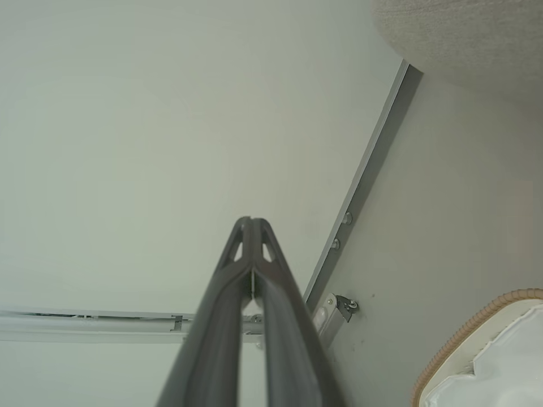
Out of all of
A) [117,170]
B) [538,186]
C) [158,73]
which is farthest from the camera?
[117,170]

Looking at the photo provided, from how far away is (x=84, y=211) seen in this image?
0.628m

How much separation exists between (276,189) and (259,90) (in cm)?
24.5

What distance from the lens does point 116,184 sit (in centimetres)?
61.7

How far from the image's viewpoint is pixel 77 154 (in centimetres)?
56.3

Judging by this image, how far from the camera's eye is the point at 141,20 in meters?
0.481

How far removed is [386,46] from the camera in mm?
596

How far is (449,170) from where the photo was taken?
576 mm

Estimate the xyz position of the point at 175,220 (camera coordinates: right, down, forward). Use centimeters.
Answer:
(-24.9, 4.6, 70.1)

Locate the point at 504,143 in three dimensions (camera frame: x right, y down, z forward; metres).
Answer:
(0.384, -0.100, 0.482)

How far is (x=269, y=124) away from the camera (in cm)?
62.9

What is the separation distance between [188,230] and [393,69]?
619 mm

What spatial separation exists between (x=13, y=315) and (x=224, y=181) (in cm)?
69.9

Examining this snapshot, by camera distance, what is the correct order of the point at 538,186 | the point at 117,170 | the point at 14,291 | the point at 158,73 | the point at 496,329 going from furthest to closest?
the point at 14,291
the point at 117,170
the point at 158,73
the point at 538,186
the point at 496,329

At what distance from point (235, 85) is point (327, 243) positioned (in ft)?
1.692

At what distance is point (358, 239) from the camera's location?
32.67 inches

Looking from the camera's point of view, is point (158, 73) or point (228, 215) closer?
point (158, 73)

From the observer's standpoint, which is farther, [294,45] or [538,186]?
[294,45]

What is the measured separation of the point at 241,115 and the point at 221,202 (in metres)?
0.222

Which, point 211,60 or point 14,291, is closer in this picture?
point 211,60

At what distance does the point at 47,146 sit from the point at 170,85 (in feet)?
0.981

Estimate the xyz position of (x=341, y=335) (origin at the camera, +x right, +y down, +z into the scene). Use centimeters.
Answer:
(20.7, 39.5, 84.9)

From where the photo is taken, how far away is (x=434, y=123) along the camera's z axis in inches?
24.60
